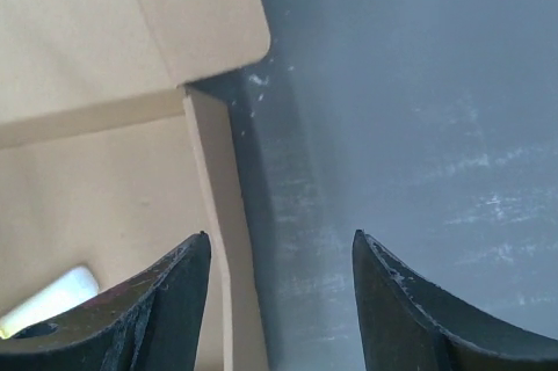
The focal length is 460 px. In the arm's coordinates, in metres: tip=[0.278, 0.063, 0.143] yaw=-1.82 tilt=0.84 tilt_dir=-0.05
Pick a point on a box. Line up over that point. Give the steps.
Box: pixel (72, 153)
Going straight down, the gripper lands at: (328, 204)
Error right in the picture ≈ -0.173 m
Error up in the picture ≈ 0.029 m
Picture right, in the arm's axes = (cos(yaw), sin(yaw)) = (cos(-1.82), sin(-1.82)) = (-0.247, -0.969)
Picture up, in the arm's axes = (-sin(yaw), cos(yaw)) = (0.969, -0.247)
Move = error right × picture right + error up × picture up = -0.173 × (-0.247, -0.969) + 0.029 × (0.969, -0.247) = (0.071, 0.160) m
Target = tip + move = (0.278, 0.063) + (0.071, 0.160) = (0.349, 0.223) m
Length of the move = √(0.071² + 0.160²) = 0.175 m
Lined up before moving (within 0.02 m)? 0.175 ≥ 0.02, so no
